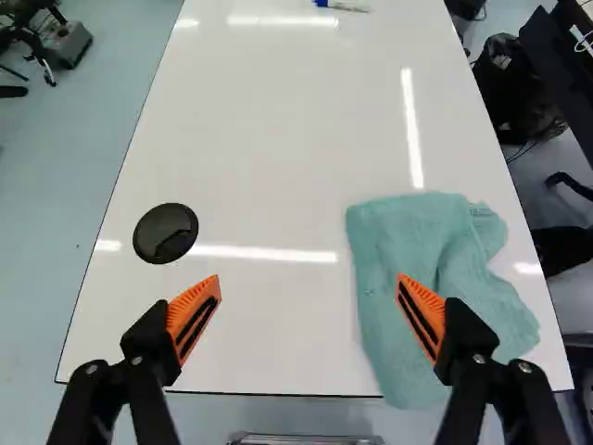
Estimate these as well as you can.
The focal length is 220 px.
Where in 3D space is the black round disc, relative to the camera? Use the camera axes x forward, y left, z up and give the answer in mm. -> [308, 194, -1]
